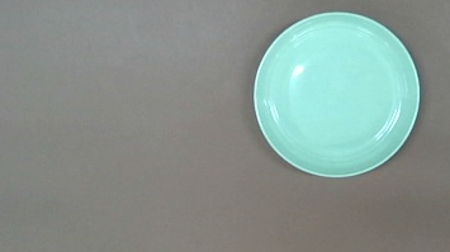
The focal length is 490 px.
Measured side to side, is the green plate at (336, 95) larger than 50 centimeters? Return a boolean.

False

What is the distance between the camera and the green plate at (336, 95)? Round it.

Roughly 62 centimeters.

